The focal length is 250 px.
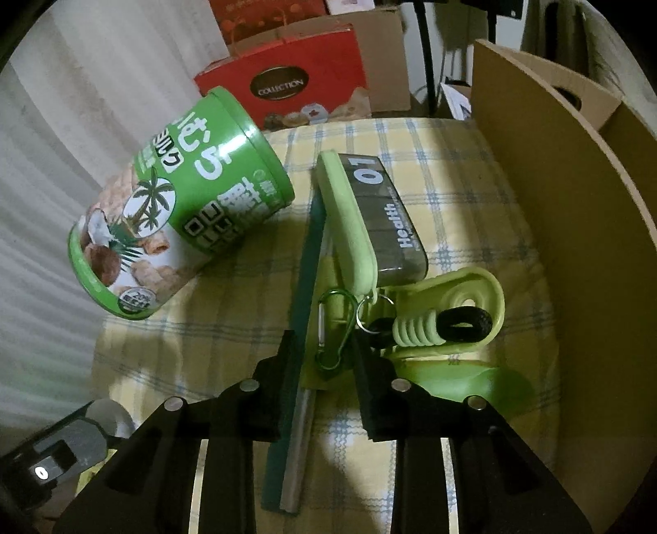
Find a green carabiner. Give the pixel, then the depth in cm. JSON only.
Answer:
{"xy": [335, 329], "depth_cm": 13.0}

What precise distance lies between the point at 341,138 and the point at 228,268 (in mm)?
153

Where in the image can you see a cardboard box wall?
(554, 230)

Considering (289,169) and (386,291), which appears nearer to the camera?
(386,291)

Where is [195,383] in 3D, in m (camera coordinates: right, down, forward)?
(-0.083, 0.073, 0.141)

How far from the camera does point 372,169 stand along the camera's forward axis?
0.507ft

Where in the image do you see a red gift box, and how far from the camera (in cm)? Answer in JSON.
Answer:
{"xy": [288, 86], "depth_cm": 38.4}

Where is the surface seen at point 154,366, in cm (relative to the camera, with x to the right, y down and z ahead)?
(-13.1, 7.3, 15.6)

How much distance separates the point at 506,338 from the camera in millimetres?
110

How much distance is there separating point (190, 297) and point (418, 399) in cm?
16.7

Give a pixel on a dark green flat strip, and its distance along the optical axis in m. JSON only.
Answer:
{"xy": [306, 296], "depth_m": 0.147}

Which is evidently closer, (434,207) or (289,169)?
(434,207)

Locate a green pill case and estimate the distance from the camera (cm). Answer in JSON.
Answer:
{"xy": [370, 218], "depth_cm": 12.9}

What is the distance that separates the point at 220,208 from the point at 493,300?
0.448 ft

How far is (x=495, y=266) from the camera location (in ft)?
0.42

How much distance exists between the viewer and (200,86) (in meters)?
0.37

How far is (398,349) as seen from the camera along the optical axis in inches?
4.38

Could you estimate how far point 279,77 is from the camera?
0.36m

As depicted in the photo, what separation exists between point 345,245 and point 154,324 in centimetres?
16.7

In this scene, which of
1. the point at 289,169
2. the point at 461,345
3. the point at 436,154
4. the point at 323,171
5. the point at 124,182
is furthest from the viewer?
the point at 289,169

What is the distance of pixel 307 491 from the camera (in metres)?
0.10

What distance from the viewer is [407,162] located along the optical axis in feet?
0.59
